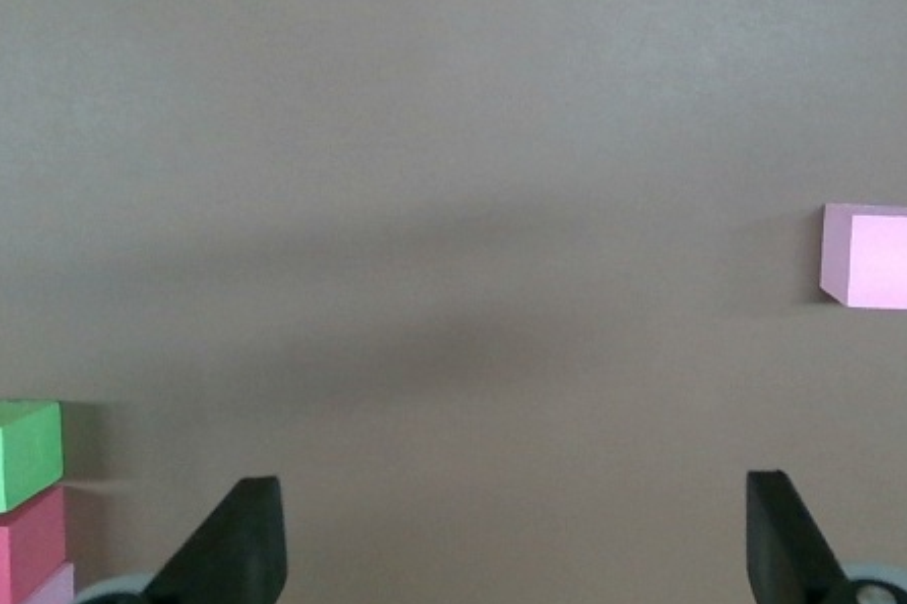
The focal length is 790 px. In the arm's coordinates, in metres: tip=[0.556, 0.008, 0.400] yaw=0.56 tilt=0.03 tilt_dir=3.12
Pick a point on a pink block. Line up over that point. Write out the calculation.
Pink block: pixel (879, 249)
Going straight down, the gripper lands at: (563, 223)
Gap right in the picture ≈ 0.205 m
Gap up in the picture ≈ -0.010 m
Picture right, in the arm's axes = (cos(yaw), sin(yaw)) = (cos(0.56), sin(0.56)) = (0.847, 0.531)
Picture up, in the arm's axes = (-sin(yaw), cos(yaw)) = (-0.531, 0.847)
Move = gap right × picture right + gap up × picture up = 0.205 × (0.847, 0.531) + (-0.010) × (-0.531, 0.847) = (0.179, 0.100) m
New position = tip + move = (0.556, 0.008) + (0.179, 0.100) = (0.735, 0.108) m
Length of the move = √(0.179² + 0.100²) = 0.205 m
Lined up before the move (within 0.02 m)? 0.205 ≥ 0.02, so no
